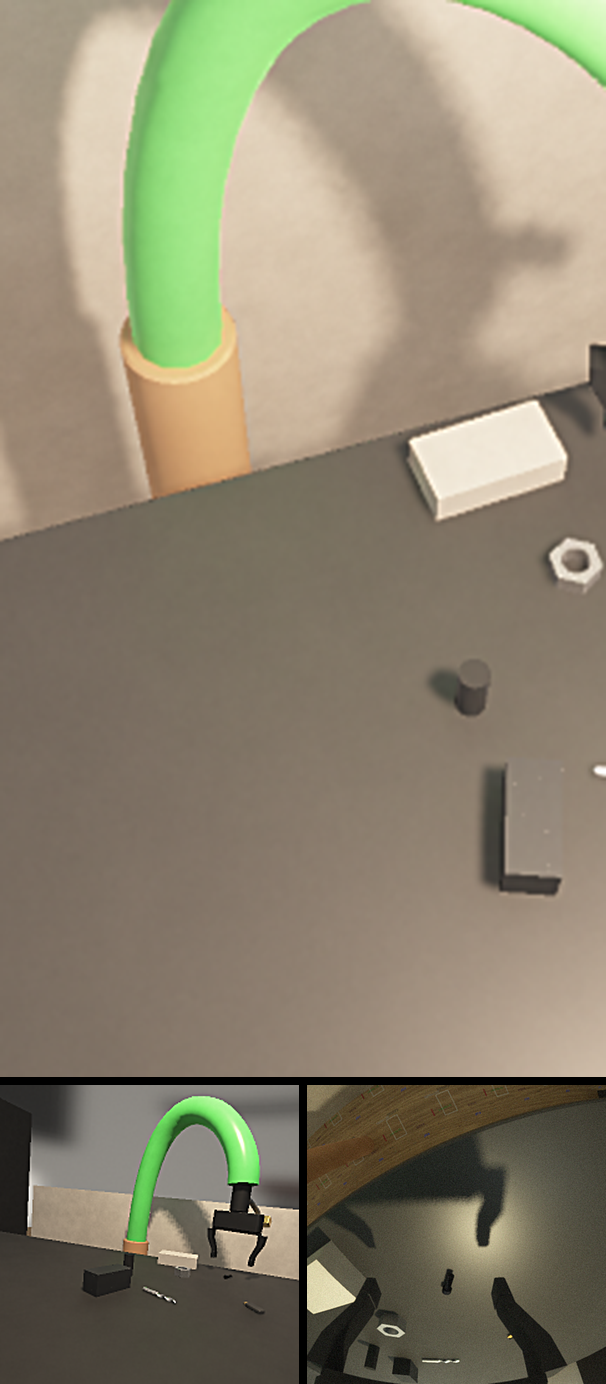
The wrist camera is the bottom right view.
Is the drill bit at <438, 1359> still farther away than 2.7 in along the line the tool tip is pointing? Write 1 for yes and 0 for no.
0
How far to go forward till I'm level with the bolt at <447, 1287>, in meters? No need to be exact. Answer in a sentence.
Only counting the approach direction, the bolt at <447, 1287> is forward of the fingertip plane by 0.03 m.
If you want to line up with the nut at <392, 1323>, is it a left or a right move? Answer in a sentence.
The lateral correction needed for the nut at <392, 1323> is to the left.
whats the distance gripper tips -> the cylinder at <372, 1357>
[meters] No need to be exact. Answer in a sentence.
Measured from the fingertips, the cylinder at <372, 1357> is 0.24 m away.
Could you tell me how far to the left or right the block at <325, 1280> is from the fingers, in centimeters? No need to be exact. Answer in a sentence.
Taken left-right from the claw, the block at <325, 1280> is located 10 cm to the left.
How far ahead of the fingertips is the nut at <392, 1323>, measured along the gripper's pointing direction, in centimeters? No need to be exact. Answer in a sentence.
The approach depth from the fingertips to the nut at <392, 1323> is about 2 cm.
